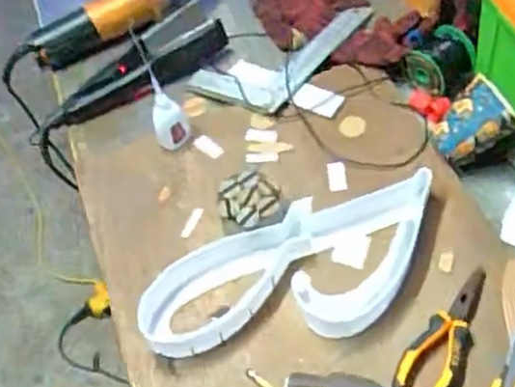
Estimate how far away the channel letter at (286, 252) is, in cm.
70.3
